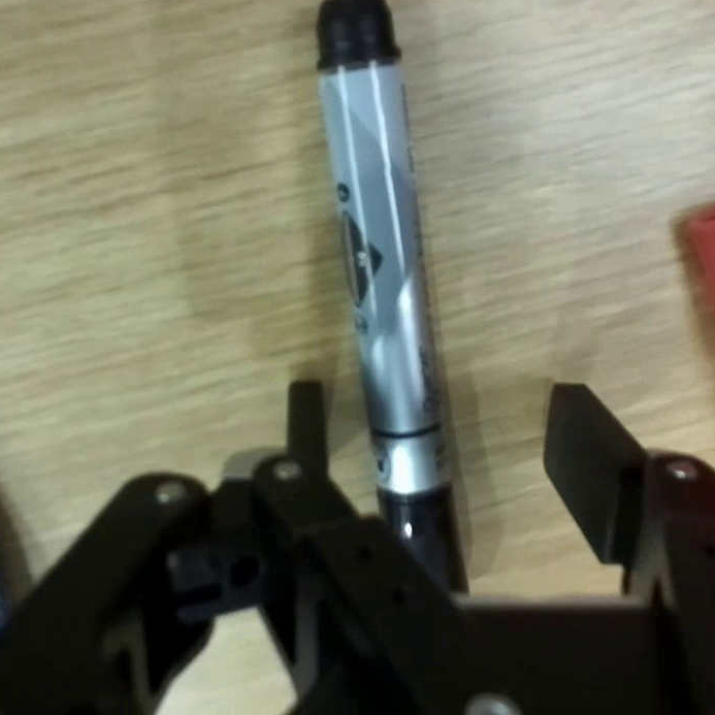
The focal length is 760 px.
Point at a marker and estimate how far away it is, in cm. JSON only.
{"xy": [363, 107], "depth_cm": 13.9}
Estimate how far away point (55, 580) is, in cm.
9.7
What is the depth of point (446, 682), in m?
0.073
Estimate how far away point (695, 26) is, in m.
0.154
